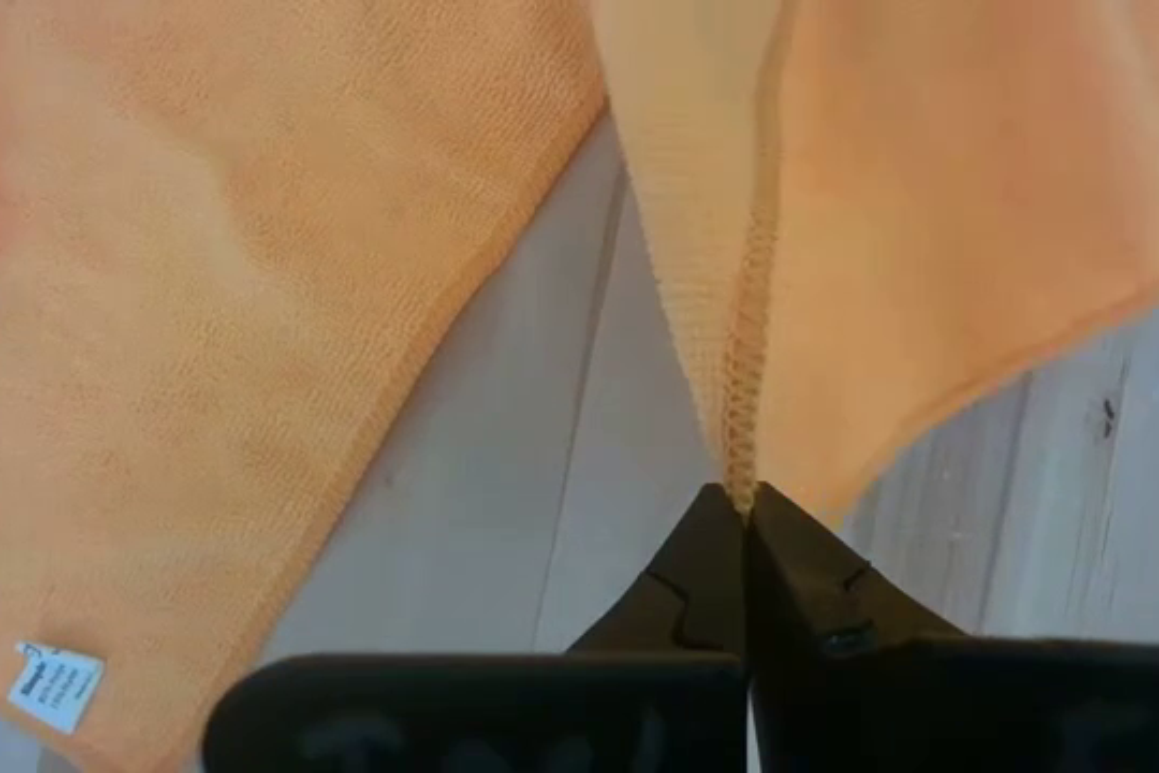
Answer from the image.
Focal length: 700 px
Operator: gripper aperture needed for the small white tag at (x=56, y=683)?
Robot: 2.1 cm.
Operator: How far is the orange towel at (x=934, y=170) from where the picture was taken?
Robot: 17.6 cm.
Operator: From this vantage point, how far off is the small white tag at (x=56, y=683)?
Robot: 19.8 cm.
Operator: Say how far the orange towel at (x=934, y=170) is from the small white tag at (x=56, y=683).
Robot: 28.1 cm.
